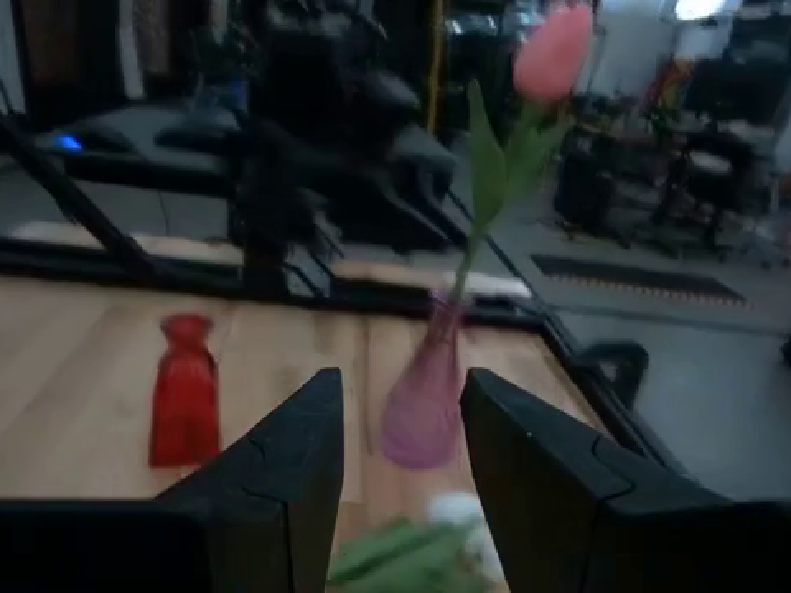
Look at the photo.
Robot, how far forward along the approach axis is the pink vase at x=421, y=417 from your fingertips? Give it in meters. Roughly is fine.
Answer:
Approximately 0.27 m.
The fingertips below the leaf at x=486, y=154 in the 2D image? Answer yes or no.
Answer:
Yes.
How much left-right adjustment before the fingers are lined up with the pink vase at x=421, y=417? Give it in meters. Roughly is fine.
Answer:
Just about 0.04 m right.
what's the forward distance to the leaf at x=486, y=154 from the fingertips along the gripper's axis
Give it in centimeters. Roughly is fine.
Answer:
Approx. 22 cm.
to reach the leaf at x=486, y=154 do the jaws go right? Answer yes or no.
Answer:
Yes
